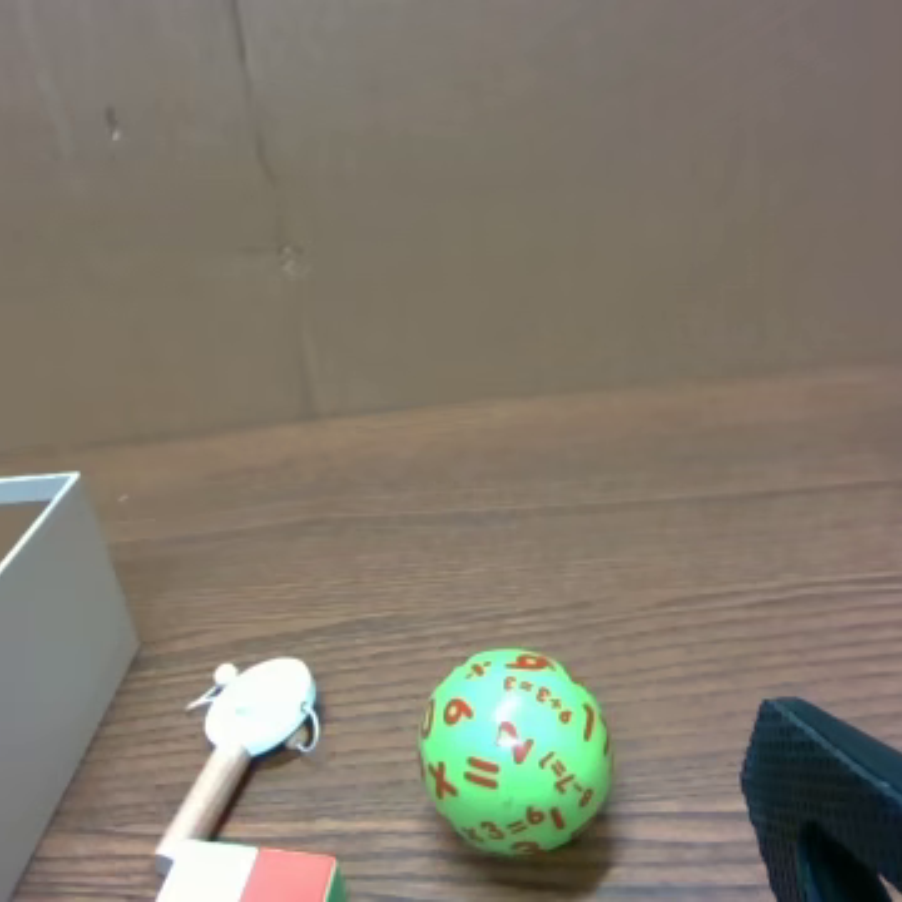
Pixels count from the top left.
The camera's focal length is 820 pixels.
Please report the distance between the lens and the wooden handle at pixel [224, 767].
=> The camera is 320 mm from the wooden handle at pixel [224, 767].
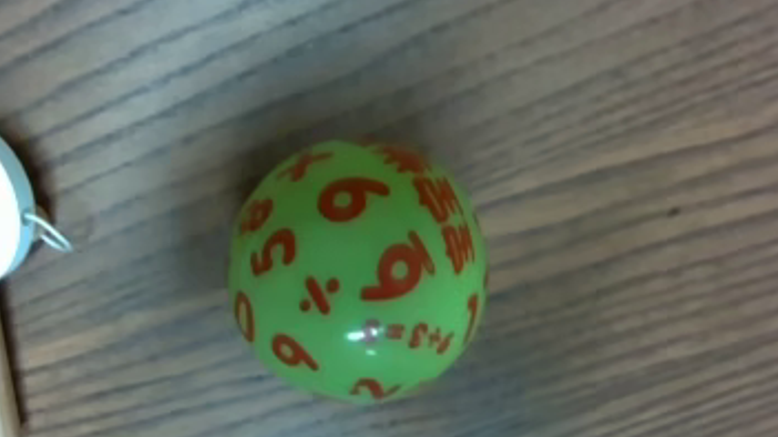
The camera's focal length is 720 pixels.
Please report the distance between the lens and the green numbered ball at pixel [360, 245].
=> The camera is 153 mm from the green numbered ball at pixel [360, 245].
